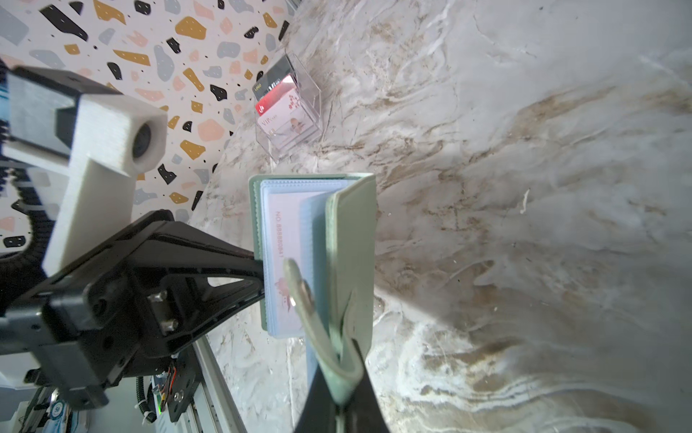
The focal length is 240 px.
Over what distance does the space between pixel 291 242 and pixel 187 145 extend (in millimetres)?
609

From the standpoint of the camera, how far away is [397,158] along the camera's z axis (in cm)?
26.5

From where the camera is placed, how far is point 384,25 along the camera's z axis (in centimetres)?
36.7

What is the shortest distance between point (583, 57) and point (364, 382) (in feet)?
0.883

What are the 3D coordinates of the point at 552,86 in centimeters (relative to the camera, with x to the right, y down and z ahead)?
(17.0, -9.6, 19.5)

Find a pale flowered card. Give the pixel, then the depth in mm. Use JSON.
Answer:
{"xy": [275, 240], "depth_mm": 144}

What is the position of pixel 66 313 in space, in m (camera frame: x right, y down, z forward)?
(-0.118, 0.040, 0.104)

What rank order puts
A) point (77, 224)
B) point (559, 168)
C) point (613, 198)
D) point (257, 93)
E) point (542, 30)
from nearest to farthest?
point (77, 224), point (613, 198), point (559, 168), point (542, 30), point (257, 93)

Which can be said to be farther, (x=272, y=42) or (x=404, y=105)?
(x=272, y=42)

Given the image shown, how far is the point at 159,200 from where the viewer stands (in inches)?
23.61

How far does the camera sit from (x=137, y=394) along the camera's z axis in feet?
1.351

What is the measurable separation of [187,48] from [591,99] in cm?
71.4

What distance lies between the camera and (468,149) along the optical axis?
219mm

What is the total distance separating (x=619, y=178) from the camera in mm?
153

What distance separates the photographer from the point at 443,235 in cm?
20.5

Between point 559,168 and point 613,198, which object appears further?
point 559,168

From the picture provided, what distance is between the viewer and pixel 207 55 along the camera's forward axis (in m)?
0.586

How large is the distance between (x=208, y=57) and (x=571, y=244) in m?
0.738
